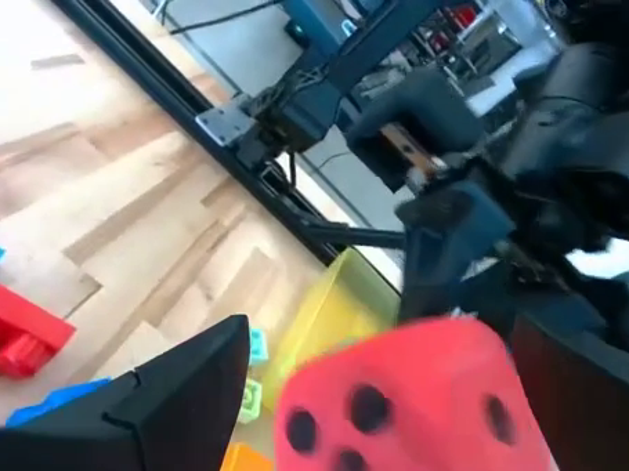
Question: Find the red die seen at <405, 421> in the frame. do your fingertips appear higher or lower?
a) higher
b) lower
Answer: a

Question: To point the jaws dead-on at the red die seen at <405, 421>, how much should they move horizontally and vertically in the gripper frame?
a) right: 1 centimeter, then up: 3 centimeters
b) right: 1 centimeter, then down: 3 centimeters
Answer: b

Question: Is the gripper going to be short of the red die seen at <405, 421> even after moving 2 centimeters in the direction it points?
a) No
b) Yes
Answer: a

